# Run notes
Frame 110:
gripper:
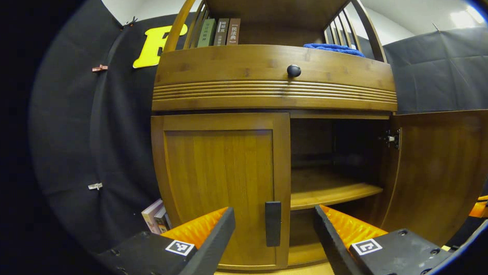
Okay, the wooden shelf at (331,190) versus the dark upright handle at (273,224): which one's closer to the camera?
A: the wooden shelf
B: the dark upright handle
B: the dark upright handle
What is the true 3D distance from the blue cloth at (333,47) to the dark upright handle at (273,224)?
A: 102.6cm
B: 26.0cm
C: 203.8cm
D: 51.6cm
D: 51.6cm
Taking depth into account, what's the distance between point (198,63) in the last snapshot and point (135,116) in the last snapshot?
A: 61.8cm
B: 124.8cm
A: 61.8cm
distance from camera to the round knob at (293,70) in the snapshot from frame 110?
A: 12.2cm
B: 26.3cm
B: 26.3cm
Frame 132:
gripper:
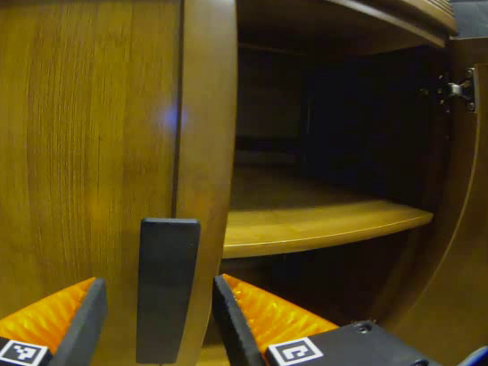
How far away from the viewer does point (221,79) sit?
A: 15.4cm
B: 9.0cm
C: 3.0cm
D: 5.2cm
A: 15.4cm
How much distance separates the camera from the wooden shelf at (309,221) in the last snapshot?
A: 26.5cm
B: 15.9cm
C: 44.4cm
A: 26.5cm
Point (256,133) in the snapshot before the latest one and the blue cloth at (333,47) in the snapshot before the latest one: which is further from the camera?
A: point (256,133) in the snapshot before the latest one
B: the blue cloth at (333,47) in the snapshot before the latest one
B: the blue cloth at (333,47) in the snapshot before the latest one
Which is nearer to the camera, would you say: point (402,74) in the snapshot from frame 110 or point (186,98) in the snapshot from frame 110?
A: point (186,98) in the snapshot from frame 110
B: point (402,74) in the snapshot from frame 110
A: point (186,98) in the snapshot from frame 110
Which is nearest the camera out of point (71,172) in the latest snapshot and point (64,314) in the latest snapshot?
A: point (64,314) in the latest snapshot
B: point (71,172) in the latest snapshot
A: point (64,314) in the latest snapshot
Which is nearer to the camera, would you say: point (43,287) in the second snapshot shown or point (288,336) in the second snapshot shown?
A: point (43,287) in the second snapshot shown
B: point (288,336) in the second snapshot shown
B: point (288,336) in the second snapshot shown
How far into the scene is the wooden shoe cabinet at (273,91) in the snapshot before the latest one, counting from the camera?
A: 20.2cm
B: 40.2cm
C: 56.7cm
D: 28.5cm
D: 28.5cm
